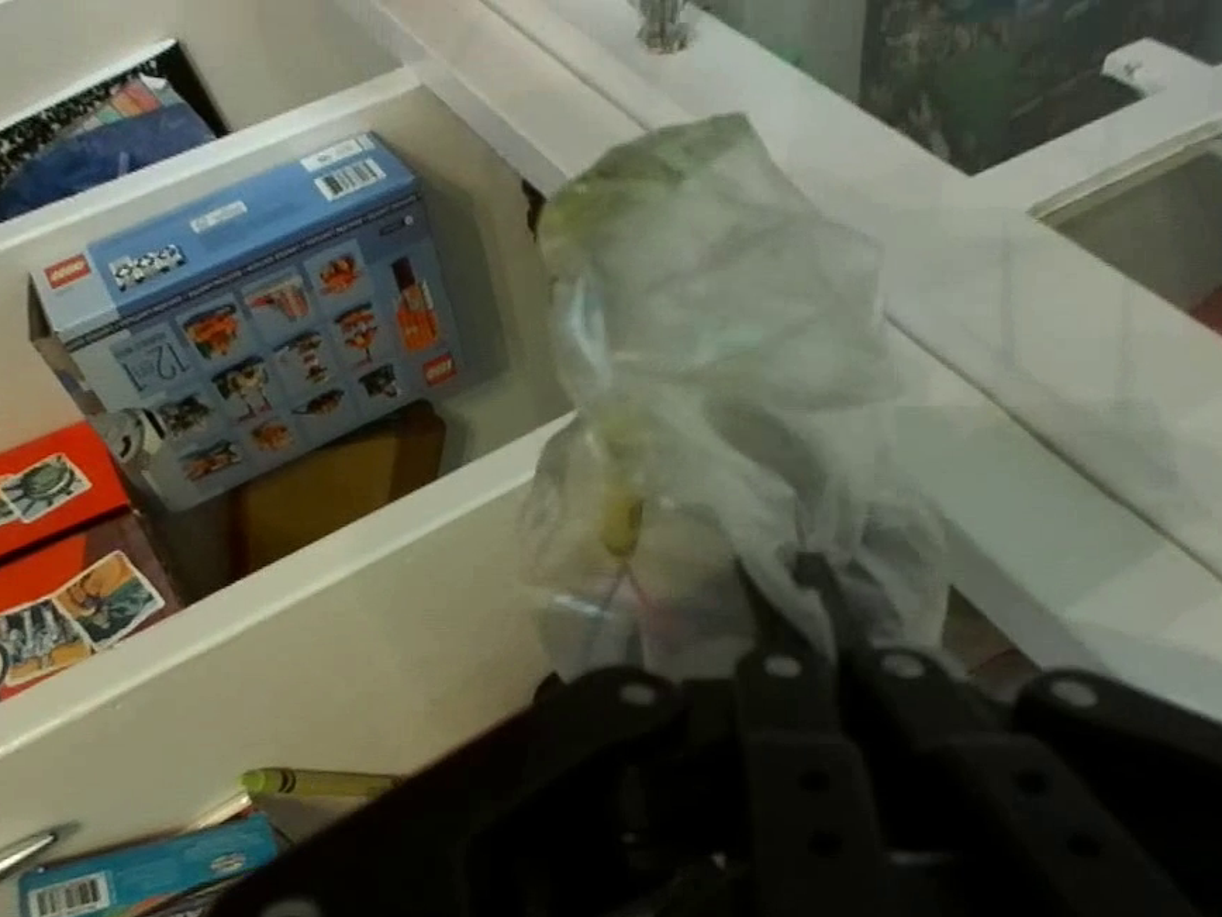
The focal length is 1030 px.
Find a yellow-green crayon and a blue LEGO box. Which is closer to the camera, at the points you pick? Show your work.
Yellow-green crayon: at (272, 779), depth ≈ 40.3 cm
Blue LEGO box: at (252, 328), depth ≈ 53.1 cm
Compare the depths: 40.3 < 53.1
Closer to the camera: yellow-green crayon
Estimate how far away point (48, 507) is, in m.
0.54
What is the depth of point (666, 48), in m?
0.47
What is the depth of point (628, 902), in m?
0.12
